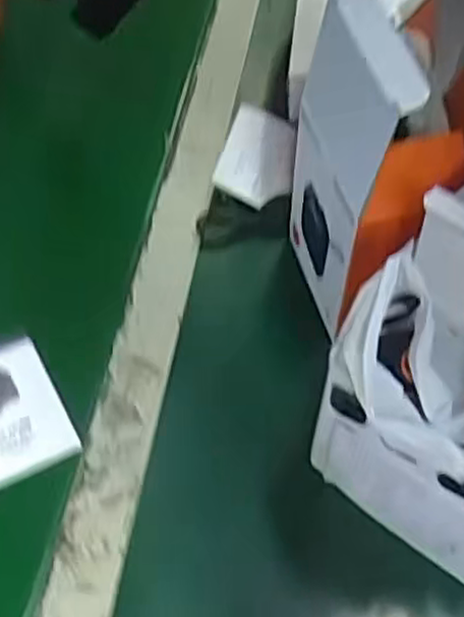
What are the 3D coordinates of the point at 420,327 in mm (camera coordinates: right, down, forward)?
(83, 10, 326)

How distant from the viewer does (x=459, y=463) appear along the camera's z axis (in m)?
0.31

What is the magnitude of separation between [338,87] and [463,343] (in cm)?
17.6

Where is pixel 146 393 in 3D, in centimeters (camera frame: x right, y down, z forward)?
(-5.5, 5.6, 46.7)

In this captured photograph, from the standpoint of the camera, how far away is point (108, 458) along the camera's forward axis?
429 millimetres

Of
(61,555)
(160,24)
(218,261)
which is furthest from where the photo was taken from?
(160,24)

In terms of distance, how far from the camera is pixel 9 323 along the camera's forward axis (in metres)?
0.95

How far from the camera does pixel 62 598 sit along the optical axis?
1.236 ft

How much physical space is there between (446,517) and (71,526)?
0.20 metres

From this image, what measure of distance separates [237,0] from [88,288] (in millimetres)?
404

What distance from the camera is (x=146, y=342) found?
0.49 meters

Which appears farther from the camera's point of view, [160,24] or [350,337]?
[160,24]

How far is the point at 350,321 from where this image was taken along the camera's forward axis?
327 mm

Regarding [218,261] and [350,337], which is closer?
[350,337]

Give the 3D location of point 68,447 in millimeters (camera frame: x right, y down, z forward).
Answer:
(-101, 87, 443)

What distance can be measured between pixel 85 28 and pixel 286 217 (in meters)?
0.23

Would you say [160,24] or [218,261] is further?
[160,24]

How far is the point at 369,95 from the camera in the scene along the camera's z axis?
0.47 meters

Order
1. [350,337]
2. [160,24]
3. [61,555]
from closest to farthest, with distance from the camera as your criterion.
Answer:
[350,337] < [61,555] < [160,24]

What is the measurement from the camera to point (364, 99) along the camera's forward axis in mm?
470

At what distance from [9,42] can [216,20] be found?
0.17 meters

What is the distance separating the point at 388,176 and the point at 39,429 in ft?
0.82

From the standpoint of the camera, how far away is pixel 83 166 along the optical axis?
0.74 m
